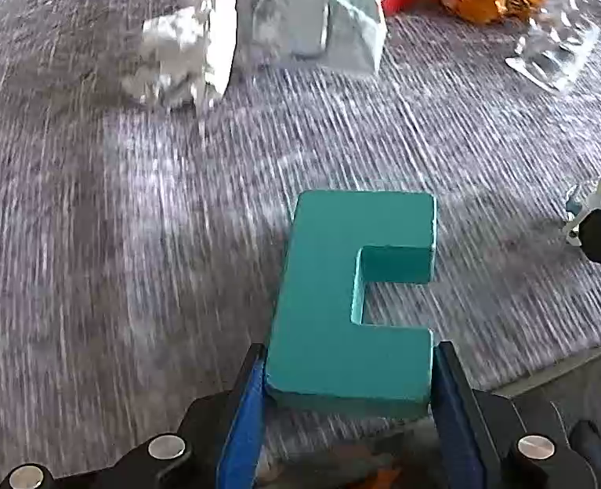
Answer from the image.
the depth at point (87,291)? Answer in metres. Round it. The camera is 0.14 m from point (87,291).
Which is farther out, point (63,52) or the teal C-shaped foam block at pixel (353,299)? Point (63,52), by depth.
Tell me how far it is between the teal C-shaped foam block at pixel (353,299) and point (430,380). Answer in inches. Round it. It's about 1 in.
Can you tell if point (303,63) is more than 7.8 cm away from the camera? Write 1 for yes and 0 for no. 1
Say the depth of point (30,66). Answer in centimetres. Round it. Around 19 cm.
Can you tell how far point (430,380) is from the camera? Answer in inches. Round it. 4 in.
